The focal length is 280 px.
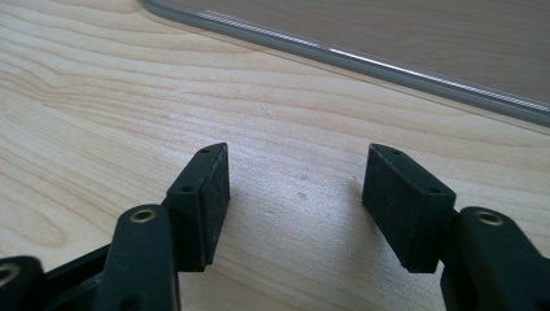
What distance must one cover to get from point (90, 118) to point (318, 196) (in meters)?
0.107

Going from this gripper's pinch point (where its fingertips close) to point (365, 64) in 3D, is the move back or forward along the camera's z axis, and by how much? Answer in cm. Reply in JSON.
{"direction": "forward", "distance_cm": 2.9}

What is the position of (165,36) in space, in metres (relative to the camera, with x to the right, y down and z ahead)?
(-0.060, -0.065, 0.154)

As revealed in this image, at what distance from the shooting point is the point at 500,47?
0.148m

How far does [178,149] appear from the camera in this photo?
0.389ft

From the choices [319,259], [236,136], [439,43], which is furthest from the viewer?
[439,43]

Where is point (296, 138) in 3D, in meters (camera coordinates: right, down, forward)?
(0.009, -0.007, 0.121)

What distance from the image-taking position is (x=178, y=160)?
0.381 feet

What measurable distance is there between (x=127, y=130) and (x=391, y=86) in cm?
12.4

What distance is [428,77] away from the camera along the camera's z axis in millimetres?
137

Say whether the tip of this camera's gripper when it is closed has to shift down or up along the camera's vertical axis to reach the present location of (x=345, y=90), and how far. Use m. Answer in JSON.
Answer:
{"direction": "up", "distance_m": 0.038}

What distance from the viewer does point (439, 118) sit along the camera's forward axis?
0.126m

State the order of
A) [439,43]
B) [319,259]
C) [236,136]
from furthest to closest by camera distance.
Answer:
[439,43]
[236,136]
[319,259]

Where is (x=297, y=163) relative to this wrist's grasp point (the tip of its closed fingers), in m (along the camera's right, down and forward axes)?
(0.001, -0.003, 0.003)

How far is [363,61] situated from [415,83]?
2.7 cm

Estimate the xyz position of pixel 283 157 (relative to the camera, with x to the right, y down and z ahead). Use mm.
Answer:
(4, 1, 116)

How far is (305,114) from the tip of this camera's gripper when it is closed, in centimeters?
3.0

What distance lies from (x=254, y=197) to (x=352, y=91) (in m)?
0.070

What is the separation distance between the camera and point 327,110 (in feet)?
0.421

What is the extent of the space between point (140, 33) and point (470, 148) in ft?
0.571

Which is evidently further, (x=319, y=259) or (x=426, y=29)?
(x=426, y=29)

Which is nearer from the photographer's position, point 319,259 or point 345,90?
point 319,259

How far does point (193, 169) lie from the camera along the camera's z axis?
0.071 metres

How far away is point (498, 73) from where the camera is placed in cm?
13.8

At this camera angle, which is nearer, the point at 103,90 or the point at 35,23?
the point at 103,90

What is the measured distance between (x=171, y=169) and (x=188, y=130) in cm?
2.0

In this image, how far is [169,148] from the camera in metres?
0.119
